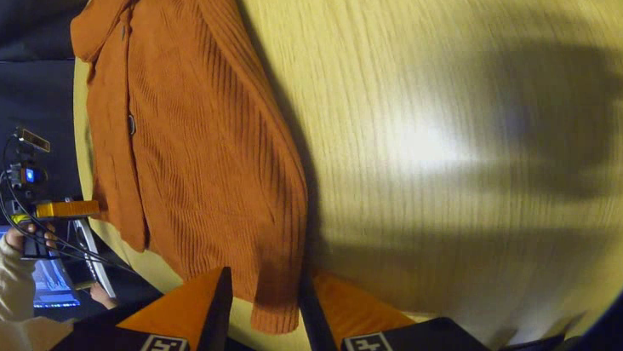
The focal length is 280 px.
[request] i need the depth for pixel (347, 175)
(Unit: mm) No need to be exact. Return JSON.
[reply] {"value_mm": 137}
[request] the depth at pixel (345, 48) in mm? No need to be exact. Return JSON.
[reply] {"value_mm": 121}
[request] Camera distance of pixel (179, 307) in mm? No need to be exact. Return JSON.
[reply] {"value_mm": 95}
[request] Camera-to-pixel (204, 101) range in mm? No need to be exact. Return JSON.
[reply] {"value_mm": 162}
